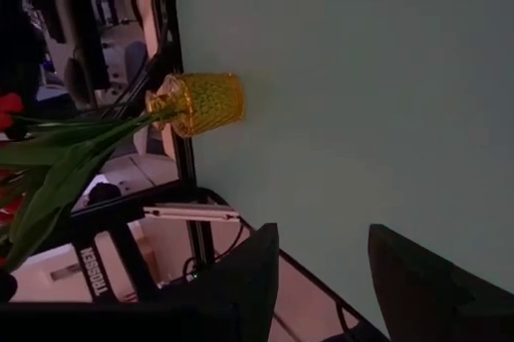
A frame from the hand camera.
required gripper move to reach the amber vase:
left by 113 mm, up by 14 mm, forward by 261 mm
